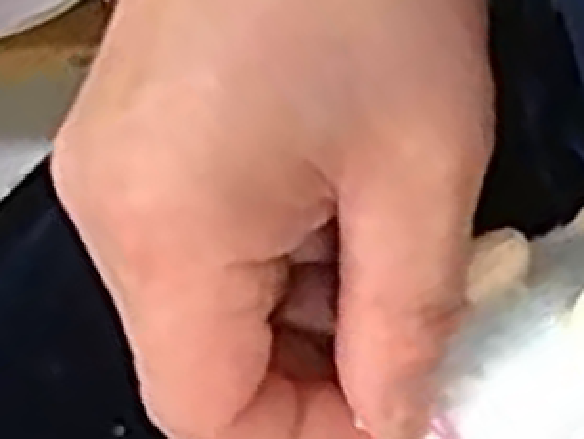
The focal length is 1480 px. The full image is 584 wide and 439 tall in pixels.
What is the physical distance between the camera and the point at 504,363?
11.58 inches

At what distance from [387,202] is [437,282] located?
0.019m

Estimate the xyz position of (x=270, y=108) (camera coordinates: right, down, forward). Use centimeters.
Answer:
(-0.4, -1.8, 24.3)

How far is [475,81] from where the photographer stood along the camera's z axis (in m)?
0.258

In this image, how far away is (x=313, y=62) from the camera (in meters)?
0.245

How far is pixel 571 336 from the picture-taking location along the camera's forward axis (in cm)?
29.3

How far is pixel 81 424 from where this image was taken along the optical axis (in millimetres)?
301

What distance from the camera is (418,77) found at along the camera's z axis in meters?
0.252

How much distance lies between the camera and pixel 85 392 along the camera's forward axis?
0.998 ft

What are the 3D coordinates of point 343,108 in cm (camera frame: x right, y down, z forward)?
(0.8, -1.8, 24.7)

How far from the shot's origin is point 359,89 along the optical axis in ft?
0.813

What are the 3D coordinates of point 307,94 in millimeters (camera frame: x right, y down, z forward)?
(2, -20, 245)

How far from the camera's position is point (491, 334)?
296 mm
